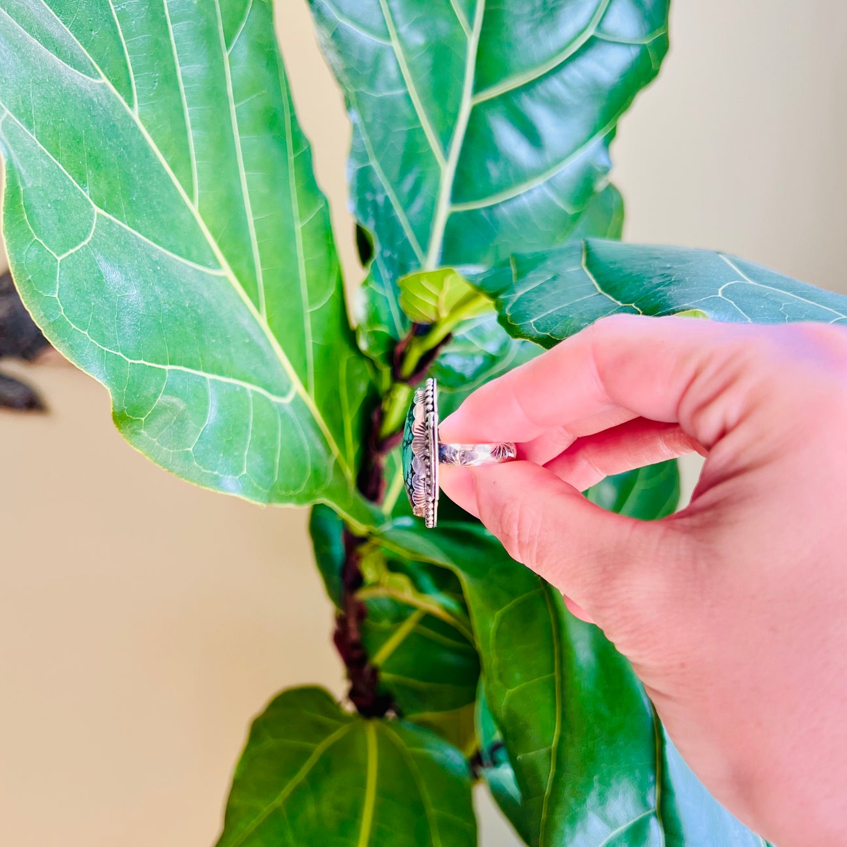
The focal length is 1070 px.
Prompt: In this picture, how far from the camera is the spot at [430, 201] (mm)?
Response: 436 mm

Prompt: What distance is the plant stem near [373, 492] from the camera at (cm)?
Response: 44.4 cm

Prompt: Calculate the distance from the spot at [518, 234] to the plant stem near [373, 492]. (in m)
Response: 0.123 m

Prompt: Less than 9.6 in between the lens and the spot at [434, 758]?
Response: No

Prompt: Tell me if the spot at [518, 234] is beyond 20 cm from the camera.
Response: Yes

